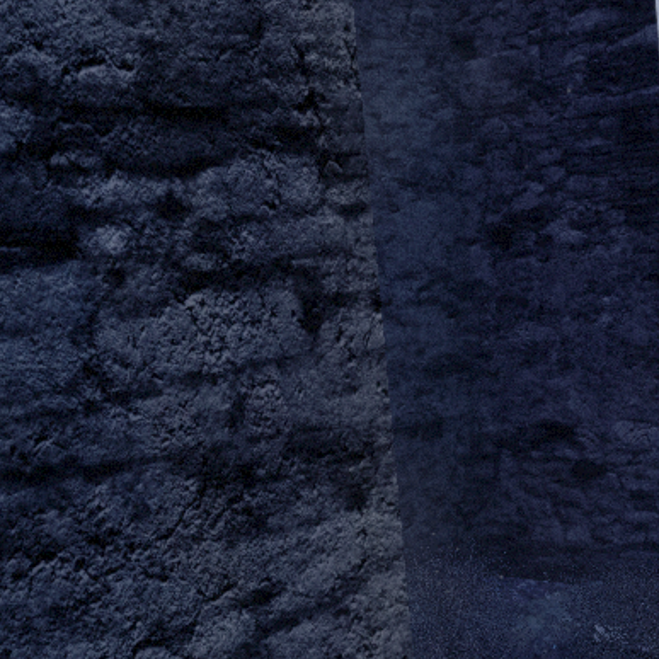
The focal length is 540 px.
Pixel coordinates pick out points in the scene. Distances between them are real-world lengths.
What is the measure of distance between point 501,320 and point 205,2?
3597 millimetres

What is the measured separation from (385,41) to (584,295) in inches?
97.2

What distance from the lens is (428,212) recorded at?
421cm

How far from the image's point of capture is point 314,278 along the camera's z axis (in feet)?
4.73

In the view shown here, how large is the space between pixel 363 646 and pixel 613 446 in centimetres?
338

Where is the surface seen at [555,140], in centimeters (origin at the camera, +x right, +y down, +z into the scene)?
(175, -146, 402)

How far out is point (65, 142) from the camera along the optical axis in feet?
3.97

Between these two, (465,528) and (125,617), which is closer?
(125,617)

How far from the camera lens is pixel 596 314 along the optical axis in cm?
412

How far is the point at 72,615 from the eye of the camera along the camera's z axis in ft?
4.42

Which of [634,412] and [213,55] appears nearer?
[213,55]

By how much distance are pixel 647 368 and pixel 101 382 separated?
4.05 metres

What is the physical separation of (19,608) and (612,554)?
4.42 meters

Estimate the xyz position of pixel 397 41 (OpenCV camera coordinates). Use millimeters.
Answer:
(524, -2205, 3963)

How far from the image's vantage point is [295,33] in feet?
4.41

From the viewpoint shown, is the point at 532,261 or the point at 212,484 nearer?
the point at 212,484

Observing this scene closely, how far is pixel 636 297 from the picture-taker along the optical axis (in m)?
4.02

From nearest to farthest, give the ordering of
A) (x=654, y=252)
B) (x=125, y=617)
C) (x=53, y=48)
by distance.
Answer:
(x=53, y=48)
(x=125, y=617)
(x=654, y=252)

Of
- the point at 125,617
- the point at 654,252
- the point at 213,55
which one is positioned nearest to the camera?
the point at 213,55

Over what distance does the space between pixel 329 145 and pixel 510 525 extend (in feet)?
13.6

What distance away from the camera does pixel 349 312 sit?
58.5 inches

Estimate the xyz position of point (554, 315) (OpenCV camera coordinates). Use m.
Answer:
(1.77, -0.12, 4.22)

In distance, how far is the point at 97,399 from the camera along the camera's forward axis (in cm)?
130
